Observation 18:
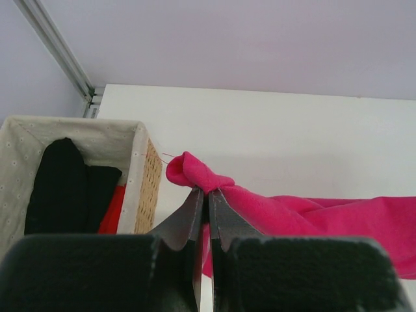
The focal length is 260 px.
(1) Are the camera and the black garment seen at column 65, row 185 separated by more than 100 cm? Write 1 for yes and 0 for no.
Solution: 0
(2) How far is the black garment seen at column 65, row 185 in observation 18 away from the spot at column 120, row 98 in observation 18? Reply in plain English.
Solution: Somewhere around 29.3 cm.
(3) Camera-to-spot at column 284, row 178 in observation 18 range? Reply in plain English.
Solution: Around 58.9 cm.
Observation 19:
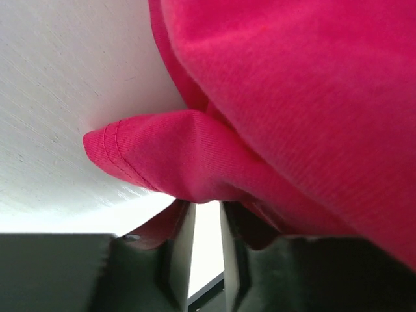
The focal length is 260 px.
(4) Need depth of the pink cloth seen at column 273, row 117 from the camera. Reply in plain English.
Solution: Roughly 7.5 cm from the viewpoint.
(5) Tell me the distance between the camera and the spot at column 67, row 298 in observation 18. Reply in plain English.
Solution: That's 2.8 cm.
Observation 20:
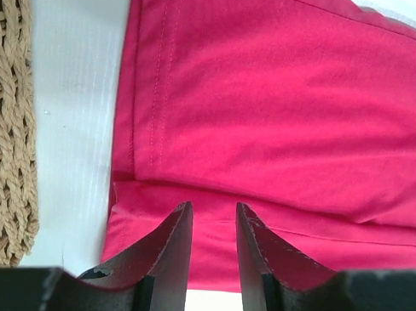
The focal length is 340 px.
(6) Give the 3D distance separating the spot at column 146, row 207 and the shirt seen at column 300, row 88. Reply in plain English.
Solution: It comes to 13.5 cm.
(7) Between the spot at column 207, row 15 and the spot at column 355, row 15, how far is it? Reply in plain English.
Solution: Estimated: 8.4 cm.
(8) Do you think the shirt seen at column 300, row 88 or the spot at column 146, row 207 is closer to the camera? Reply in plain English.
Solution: It looks like the shirt seen at column 300, row 88 is nearer.
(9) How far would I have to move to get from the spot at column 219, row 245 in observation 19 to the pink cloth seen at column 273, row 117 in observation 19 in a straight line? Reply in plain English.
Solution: ~17.3 cm
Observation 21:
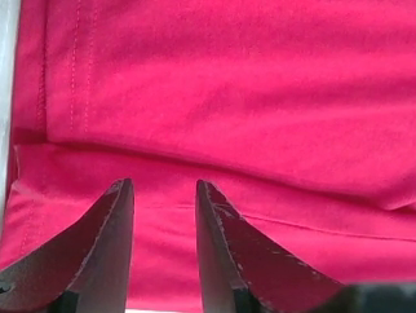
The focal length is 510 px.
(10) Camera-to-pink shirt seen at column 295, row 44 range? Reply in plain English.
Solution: Looks like 22.9 cm.
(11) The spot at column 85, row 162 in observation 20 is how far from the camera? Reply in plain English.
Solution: I'd estimate 25.1 cm.
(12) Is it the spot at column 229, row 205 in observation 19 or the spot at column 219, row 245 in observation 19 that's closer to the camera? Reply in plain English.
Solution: Should be the spot at column 229, row 205 in observation 19.
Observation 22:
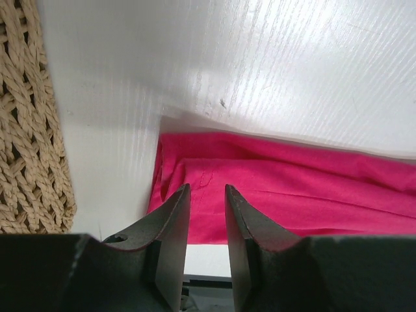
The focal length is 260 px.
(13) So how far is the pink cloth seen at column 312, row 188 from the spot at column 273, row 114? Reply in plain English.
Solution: Roughly 7.0 cm.
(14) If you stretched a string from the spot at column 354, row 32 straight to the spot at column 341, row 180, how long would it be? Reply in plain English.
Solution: The distance is about 10.8 cm.
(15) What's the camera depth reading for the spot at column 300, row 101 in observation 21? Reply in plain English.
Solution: Around 24.6 cm.
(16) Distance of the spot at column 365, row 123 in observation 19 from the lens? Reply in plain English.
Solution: Approximately 6.7 cm.
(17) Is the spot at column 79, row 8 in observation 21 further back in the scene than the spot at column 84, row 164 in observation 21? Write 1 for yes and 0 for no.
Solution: 0
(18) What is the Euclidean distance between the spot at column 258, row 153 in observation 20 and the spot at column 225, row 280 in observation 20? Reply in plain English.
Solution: I get 14.2 cm.
